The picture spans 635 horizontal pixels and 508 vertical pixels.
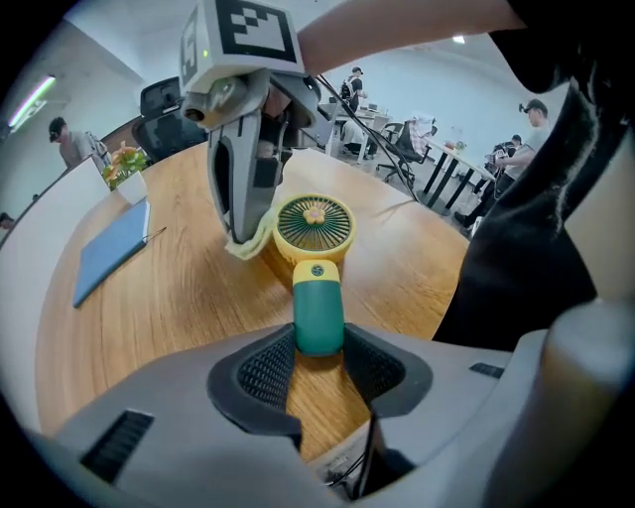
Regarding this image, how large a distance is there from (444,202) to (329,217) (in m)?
2.766

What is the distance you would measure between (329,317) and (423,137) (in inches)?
113.65

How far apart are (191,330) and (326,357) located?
12.1 centimetres

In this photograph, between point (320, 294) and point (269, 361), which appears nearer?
point (269, 361)

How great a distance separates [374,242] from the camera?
0.597 feet

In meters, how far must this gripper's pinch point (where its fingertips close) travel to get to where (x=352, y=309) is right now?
0.034

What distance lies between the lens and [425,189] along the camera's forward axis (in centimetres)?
197.2

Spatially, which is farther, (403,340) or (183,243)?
(183,243)

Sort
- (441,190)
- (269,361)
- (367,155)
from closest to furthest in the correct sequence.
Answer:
1. (269,361)
2. (441,190)
3. (367,155)

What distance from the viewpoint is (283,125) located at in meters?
0.099

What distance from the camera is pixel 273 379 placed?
0.233 feet

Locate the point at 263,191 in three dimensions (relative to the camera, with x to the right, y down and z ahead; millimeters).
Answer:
(-42, -48, 111)

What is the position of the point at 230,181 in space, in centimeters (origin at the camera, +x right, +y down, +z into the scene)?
(-6.7, -5.6, 10.1)

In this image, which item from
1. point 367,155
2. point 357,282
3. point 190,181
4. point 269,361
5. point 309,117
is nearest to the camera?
point 269,361

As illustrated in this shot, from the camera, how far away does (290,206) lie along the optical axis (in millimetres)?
141

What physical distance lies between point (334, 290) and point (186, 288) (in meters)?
0.152

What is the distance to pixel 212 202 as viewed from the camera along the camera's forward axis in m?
0.214

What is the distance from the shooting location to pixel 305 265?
0.405ft

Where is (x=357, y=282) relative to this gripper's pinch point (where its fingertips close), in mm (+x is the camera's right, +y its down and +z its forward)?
(34, -23, 39)

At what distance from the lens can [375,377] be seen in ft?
0.233

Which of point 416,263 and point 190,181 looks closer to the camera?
point 416,263

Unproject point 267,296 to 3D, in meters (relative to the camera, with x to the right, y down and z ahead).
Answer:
(-0.045, 0.040, 0.131)

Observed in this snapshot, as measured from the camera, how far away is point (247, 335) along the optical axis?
82mm

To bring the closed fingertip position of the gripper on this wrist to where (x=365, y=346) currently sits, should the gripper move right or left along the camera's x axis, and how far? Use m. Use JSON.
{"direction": "right", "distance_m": 0.023}

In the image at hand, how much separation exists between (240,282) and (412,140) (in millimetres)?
2863

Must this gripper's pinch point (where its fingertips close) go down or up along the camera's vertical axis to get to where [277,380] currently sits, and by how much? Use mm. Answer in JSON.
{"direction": "down", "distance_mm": 26}

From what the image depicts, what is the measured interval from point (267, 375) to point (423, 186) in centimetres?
301.0
